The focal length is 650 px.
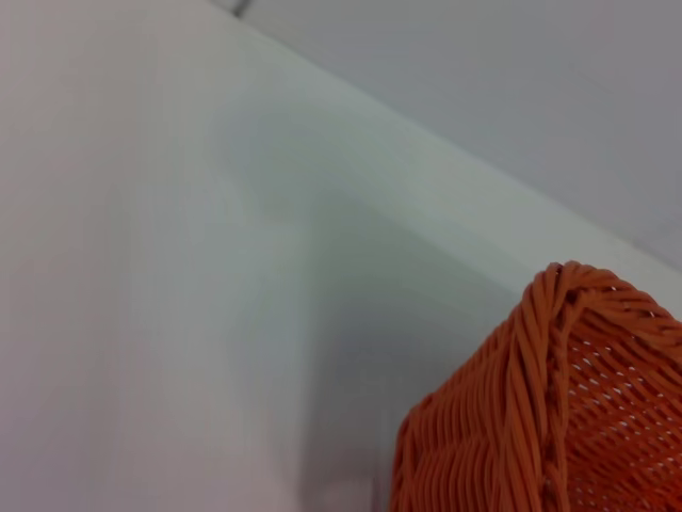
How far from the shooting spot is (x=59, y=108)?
0.823 feet

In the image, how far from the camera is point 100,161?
0.832 feet

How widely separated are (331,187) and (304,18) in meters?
0.086

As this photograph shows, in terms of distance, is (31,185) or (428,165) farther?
(428,165)

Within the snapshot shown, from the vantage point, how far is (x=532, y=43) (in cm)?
33.9

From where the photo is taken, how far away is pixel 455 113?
0.394 meters

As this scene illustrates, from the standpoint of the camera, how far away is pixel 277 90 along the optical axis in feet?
1.107

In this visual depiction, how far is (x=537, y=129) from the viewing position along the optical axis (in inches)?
15.75

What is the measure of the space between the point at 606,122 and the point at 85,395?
1.065 feet

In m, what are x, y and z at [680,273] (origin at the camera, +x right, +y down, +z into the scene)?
(0.277, 0.012, 0.524)

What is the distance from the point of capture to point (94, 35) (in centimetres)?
27.4

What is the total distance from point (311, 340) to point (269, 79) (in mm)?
139

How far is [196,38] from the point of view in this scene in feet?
1.022

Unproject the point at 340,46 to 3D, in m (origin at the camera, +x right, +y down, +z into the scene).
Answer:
(0.004, -0.114, 0.350)

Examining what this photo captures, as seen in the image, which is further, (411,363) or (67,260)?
(411,363)

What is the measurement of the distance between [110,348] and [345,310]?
0.117 m

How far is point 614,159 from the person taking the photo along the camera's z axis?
41.9cm

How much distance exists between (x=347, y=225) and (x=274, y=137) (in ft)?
0.191

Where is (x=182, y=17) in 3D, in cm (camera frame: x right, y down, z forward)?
(-7.2, -11.4, 31.0)

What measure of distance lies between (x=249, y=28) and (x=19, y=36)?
0.393ft

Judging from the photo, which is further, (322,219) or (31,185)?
(322,219)
